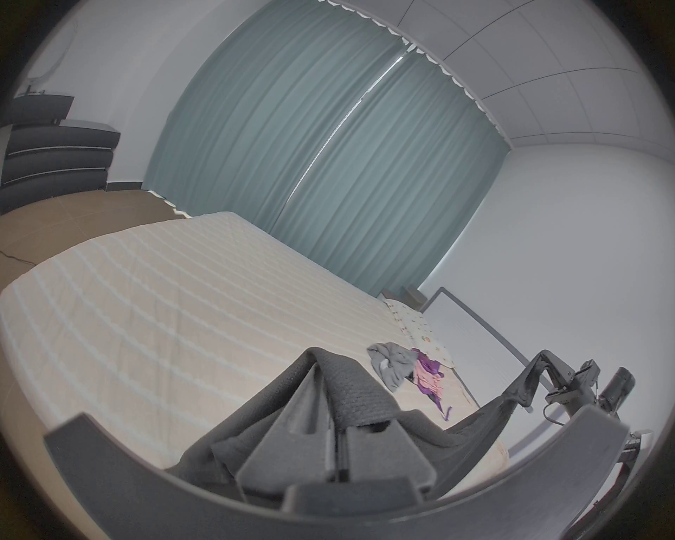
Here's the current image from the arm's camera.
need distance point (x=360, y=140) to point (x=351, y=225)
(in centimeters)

approx 79cm

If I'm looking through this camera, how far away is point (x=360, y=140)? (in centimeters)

That's 140cm.

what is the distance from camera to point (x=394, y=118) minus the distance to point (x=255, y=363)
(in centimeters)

Around 92cm, I think.

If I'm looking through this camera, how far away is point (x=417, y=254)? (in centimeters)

Point (x=417, y=254) sits about 187cm away.

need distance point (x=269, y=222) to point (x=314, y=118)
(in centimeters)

101cm or so.

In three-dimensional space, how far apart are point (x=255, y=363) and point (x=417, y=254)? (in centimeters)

Looks like 186cm.

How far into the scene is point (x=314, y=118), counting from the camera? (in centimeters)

129cm from the camera.

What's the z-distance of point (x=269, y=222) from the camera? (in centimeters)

Roughly 159cm from the viewpoint.

